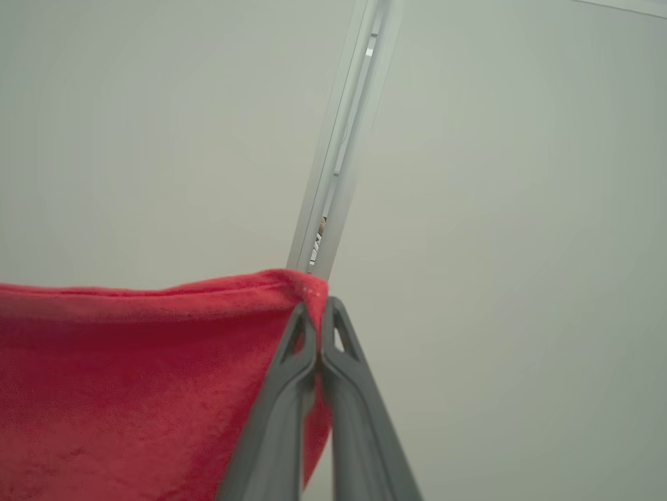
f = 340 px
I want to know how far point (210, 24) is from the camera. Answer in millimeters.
574 millimeters
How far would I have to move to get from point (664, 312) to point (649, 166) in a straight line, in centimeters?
19.6 centimeters
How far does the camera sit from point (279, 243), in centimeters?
57.0 centimeters
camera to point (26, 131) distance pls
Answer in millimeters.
661 millimeters
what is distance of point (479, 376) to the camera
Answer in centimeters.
51.5 centimeters
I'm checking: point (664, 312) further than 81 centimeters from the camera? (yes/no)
No
